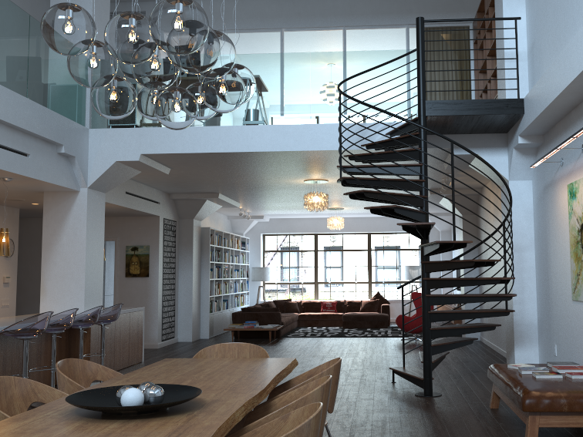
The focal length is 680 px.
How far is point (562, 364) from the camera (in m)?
6.475
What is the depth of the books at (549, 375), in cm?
589.2
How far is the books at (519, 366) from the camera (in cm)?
647.8
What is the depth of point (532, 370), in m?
6.138
